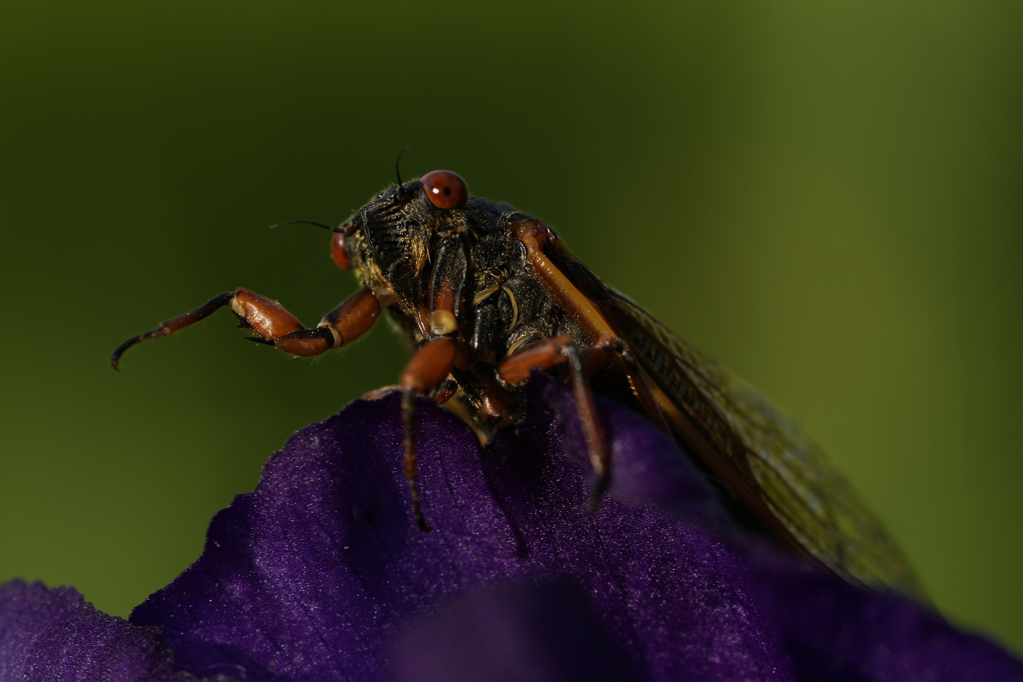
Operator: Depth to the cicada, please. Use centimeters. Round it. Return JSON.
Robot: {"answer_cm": 6}
